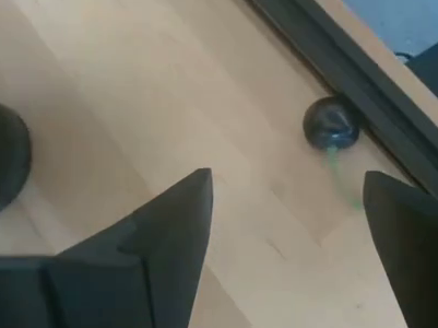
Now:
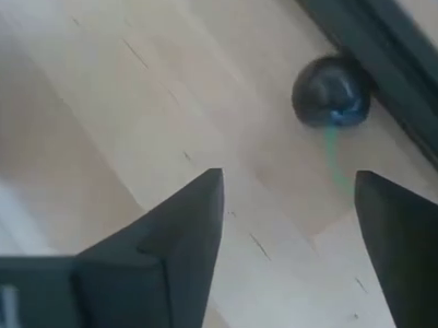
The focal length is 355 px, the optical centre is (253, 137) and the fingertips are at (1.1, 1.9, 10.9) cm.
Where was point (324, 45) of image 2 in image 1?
[322, 91]
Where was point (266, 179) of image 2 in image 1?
[280, 191]
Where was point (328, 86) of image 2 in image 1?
[329, 117]
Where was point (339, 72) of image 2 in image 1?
[336, 107]
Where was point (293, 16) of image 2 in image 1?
[298, 70]
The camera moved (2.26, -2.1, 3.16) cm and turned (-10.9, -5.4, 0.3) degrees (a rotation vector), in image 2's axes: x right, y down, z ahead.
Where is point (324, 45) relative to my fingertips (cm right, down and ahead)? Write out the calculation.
Same point in image 1: (322, 91)
Lens distortion: small
Without the rotation = (322, 91) rotated by (10.9, 5.4, -0.3) degrees = (361, 17)
Parallax in x = 361 − 324 = 37 px
Pixels from centre = 361 − 253 = 108 px
Depth = (focal length × move right − pixels from centre × move ahead) ÷ parallax = (355 × 2.26 − 108 × 3.16) ÷ 37 = (802.3 − 341.28) ÷ 37 = 461.02 ÷ 37 = 12.5 cm
Right of the camera = (x − centre x) × depth ÷ focal length = (324 − 253) × 12.5 ÷ 355 = 2.5 cm
Down from the camera = (y − centre y) × depth ÷ focal length = (45 − 137) × 12.5 ÷ 355 = -3.2 cm
From the fingertips = (right, down, depth) − fingertips = (2.5, -3.2, 12.5) − (1.1, 1.9, 10.9) = (1.4, -5.1, 1.6) cm
Would the fingertips close on that exact spot? no
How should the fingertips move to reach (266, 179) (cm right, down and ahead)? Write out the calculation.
Same point in image 1: (280, 191)
Lens distortion: small
Without the rotation = (280, 191) rotated by (10.9, 5.4, -0.3) degrees = (314, 123)
Parallax in y = 123 − 179 = -56 px
Pixels from centre = 123 − 137 = -14 px
Depth = (focal length × move down − pixels from centre × move ahead) ÷ parallax = (355 × (-2.1) − (-14) × 3.16) ÷ (-56) = (-745.5 − (-44.24)) ÷ (-56) = -701.26 ÷ (-56) = 12.5 cm
Right of the camera = (x − centre x) × depth ÷ focal length = (266 − 253) × 12.5 ÷ 355 = 0.5 cm
Down from the camera = (y − centre y) × depth ÷ focal length = (179 − 137) × 12.5 ÷ 355 = 1.5 cm
From the fingertips = (right, down, depth) − fingertips = (0.5, 1.5, 12.5) − (1.1, 1.9, 10.9) = (-0.6, -0.4, 1.6) cm
Would the fingertips close on that exact spot? no
